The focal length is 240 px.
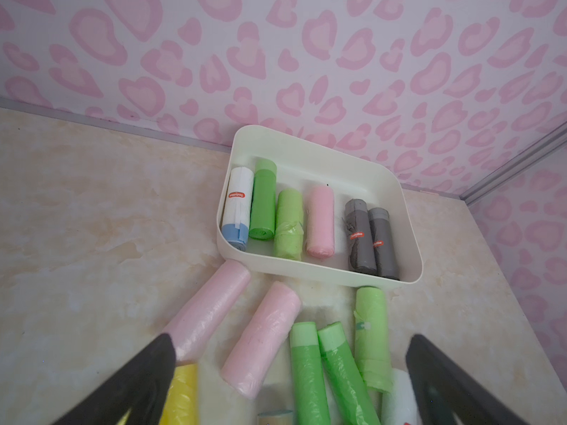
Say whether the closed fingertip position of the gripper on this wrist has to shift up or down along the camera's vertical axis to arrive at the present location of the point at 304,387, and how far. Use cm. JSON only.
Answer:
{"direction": "down", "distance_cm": 15.7}

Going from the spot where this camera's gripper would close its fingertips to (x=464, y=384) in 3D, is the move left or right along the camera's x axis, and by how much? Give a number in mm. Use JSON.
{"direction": "right", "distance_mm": 49}

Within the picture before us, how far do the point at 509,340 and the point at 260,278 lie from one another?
54.5 cm

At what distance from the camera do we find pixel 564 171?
55.0 centimetres

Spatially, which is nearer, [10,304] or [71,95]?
[10,304]

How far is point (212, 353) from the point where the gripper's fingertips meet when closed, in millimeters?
271

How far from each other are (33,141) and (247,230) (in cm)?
36.3

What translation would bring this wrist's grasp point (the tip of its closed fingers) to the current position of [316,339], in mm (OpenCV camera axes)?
(43, 116, 234)

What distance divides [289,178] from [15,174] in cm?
43.1

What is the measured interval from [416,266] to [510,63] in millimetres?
392

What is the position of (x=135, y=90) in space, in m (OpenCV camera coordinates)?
(-0.262, -0.203, 0.429)

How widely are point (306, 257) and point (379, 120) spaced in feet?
1.049

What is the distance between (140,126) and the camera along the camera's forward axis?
0.480 metres

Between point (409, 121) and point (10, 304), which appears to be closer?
point (10, 304)

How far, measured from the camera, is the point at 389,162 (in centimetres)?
60.8

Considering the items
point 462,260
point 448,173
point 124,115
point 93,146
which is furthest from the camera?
point 448,173

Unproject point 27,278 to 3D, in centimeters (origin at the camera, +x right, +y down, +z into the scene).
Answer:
(-31.3, 7.6, 29.9)

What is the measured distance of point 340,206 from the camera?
1.711ft

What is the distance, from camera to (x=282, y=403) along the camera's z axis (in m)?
0.311

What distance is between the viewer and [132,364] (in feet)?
0.251

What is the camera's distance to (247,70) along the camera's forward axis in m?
0.411

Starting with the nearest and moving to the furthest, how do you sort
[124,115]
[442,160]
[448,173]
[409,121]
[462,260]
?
[124,115] → [409,121] → [462,260] → [442,160] → [448,173]

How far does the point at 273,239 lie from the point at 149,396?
0.345 metres

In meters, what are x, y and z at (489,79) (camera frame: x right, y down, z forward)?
(0.398, -0.241, 0.447)

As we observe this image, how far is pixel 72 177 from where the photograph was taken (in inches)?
14.87

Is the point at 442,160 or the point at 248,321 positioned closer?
the point at 248,321

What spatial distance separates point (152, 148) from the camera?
44.9cm
